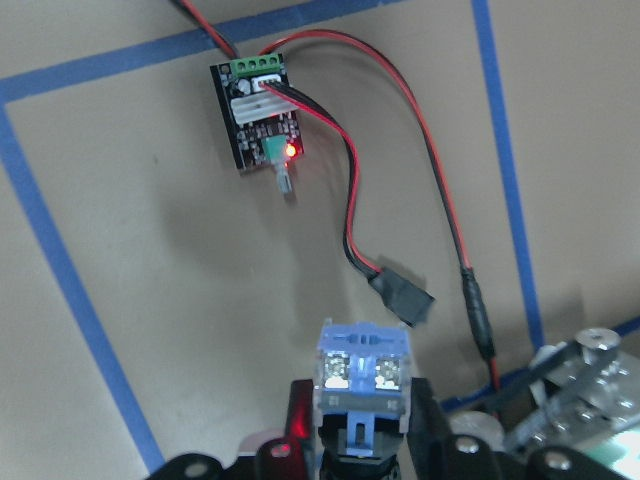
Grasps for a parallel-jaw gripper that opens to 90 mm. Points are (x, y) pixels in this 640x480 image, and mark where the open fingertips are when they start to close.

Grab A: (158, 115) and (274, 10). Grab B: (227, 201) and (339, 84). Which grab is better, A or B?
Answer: B

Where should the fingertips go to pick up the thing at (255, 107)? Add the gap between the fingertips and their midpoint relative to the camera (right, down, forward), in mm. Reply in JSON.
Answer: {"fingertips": [[232, 195], [341, 98]], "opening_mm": 73, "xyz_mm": [-17, -48, 230]}

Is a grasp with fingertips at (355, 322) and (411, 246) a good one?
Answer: Yes

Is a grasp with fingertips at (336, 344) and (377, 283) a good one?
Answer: No

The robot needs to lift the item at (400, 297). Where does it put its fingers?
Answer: [[360, 312], [403, 252]]

